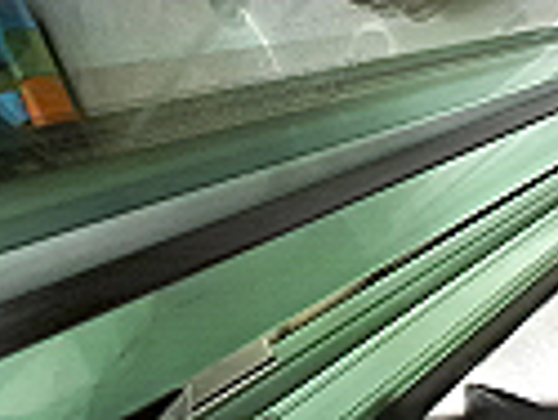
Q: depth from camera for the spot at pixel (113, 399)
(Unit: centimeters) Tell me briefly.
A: The camera is 13.1 centimeters from the spot at pixel (113, 399).
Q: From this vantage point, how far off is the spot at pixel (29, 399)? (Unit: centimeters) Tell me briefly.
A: Roughly 11.8 centimeters.
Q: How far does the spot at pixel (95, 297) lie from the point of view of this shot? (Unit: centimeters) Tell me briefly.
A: Looks like 12.6 centimeters.
